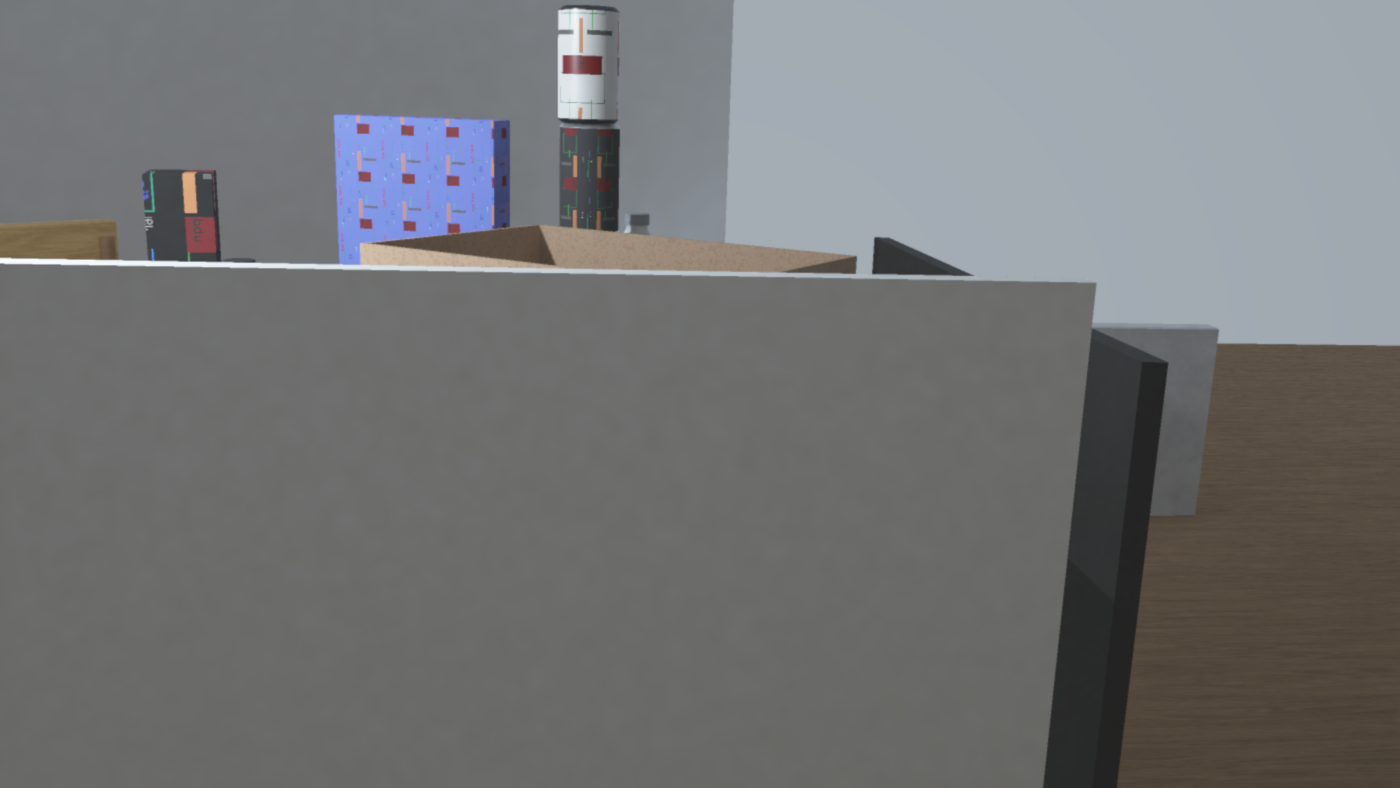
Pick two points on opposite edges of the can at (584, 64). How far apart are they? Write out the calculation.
True span ≈ 6.4 cm
Edge pixels: (558, 64), (618, 64)
Span in the image = 618 - 558 = 60 px
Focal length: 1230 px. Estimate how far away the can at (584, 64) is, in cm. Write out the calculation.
Depth = focal length × true span / span in the image = 1230 × 6.4 / 60 = 131.2 cm
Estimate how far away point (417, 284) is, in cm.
74.2
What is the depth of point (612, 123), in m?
1.346
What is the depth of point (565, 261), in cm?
133.4
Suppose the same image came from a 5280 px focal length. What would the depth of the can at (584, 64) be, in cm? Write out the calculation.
Depth = focal length × true span / span in the image = 5280 × 6.4 / 60 = 563.2 cm
